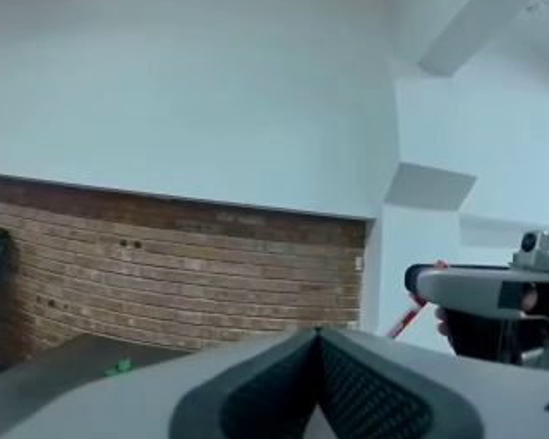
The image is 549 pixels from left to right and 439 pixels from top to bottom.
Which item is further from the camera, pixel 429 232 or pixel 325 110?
pixel 325 110

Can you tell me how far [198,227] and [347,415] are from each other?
114.3cm

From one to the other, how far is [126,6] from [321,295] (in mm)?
1917

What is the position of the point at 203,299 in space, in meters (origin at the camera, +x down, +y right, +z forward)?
(0.354, -0.318, 1.135)

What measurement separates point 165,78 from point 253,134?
52.2cm

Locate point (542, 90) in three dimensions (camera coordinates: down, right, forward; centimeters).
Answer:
(-96.6, 200.7, 119.4)

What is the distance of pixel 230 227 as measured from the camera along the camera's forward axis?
1175mm

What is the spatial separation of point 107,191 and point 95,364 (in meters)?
0.705

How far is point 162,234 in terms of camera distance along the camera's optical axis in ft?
3.784

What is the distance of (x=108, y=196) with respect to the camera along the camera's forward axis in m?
1.155

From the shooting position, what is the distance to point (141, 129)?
106.4cm

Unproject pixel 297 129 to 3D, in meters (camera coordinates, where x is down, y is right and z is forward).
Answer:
(-0.399, 0.097, 1.100)

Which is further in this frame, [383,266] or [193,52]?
[193,52]

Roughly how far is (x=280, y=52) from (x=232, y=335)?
1.366 m

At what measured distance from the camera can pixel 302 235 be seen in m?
1.188

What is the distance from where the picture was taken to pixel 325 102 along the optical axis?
3.693 ft

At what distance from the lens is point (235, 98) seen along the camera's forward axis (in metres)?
1.102

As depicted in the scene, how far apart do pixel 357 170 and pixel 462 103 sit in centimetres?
62.0

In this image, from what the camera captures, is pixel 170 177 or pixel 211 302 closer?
pixel 170 177

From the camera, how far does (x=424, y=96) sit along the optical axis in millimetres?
939

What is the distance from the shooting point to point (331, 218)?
3.940ft
